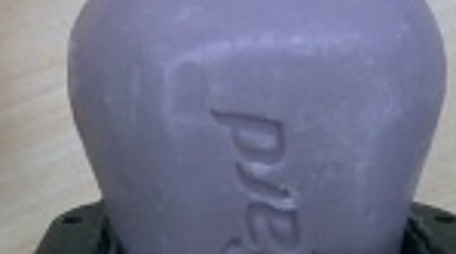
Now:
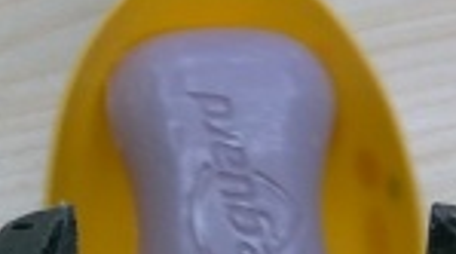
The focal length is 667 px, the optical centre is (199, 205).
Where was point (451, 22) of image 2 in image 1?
out of view
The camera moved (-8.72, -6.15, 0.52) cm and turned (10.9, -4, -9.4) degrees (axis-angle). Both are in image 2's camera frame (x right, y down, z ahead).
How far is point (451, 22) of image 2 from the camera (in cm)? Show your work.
In image 1: out of view, so can't triangulate
Depth ≈ 21.2 cm
